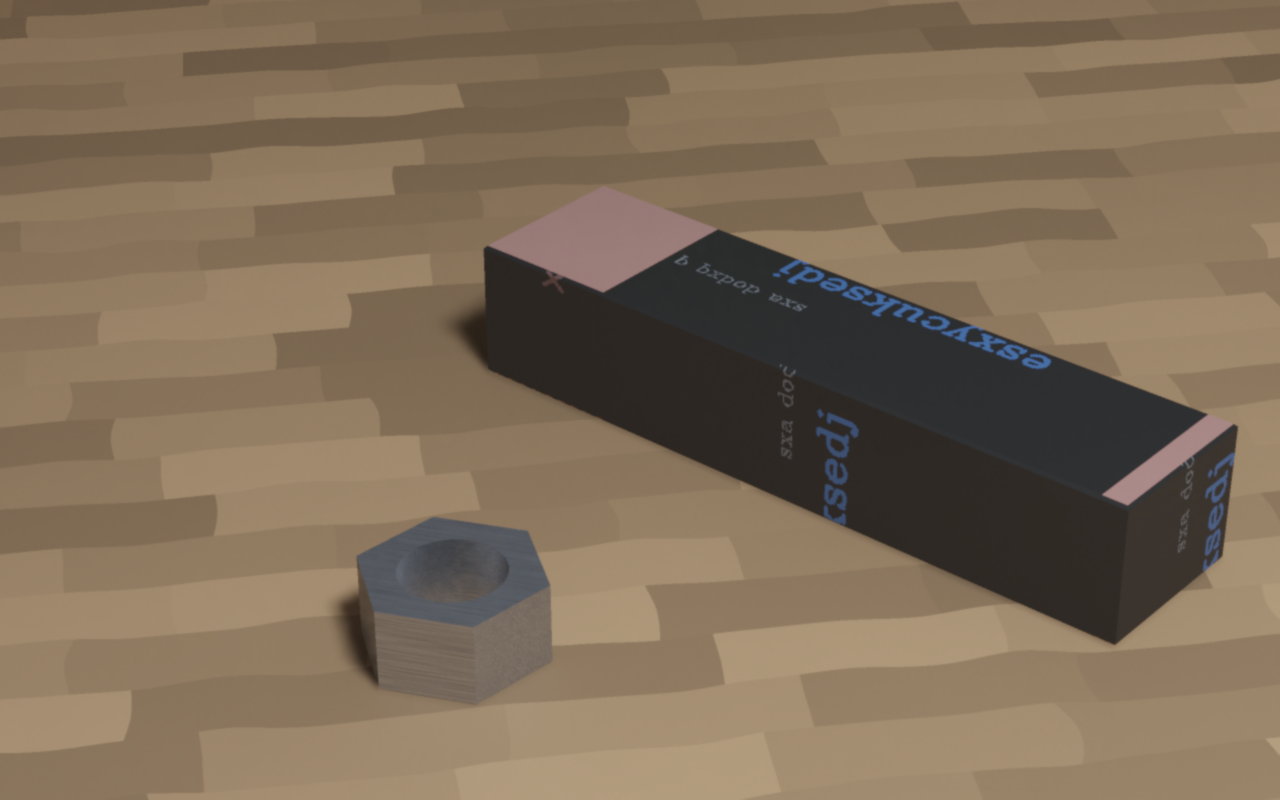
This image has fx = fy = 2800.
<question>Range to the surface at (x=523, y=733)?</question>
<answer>59.0 cm</answer>
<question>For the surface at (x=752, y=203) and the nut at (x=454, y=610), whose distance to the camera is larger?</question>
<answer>the surface at (x=752, y=203)</answer>
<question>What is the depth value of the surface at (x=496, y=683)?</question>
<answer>60.1 cm</answer>
